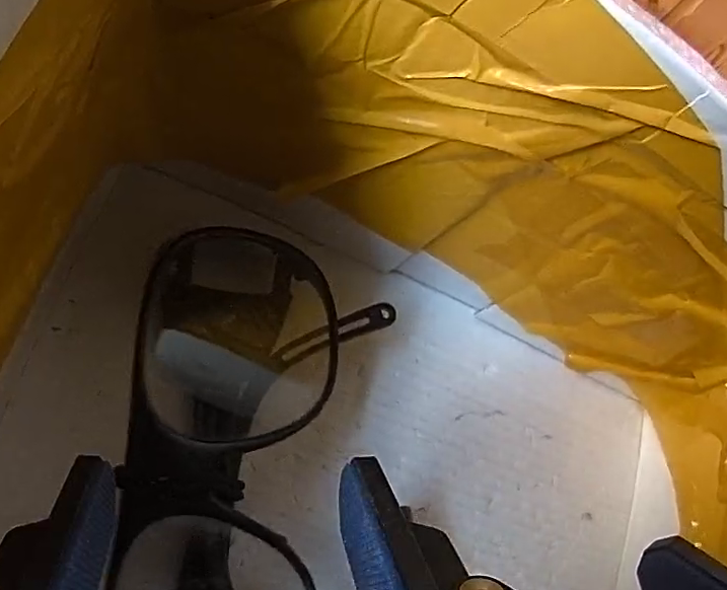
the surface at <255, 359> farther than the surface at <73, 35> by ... 8.6cm.
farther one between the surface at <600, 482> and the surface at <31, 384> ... The surface at <600, 482>.
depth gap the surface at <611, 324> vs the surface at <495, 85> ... 6.7cm.
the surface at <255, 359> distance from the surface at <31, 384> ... 6.1cm.
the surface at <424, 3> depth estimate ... 10.7cm.
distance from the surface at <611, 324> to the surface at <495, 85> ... 9.8cm.
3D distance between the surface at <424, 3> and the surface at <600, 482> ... 17.8cm.
